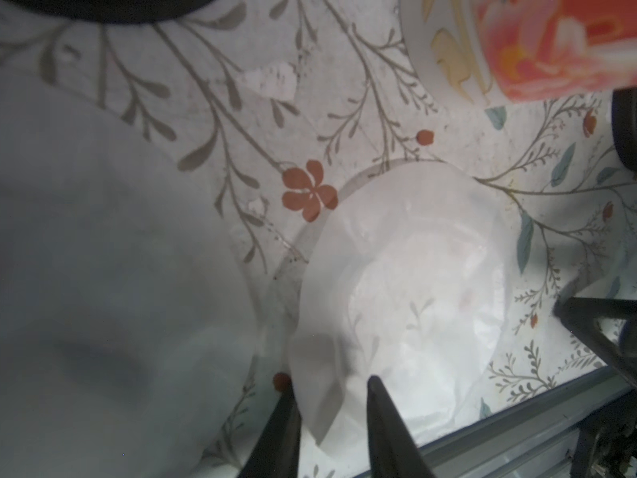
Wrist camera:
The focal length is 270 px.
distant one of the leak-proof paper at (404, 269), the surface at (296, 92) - the leak-proof paper at (404, 269)
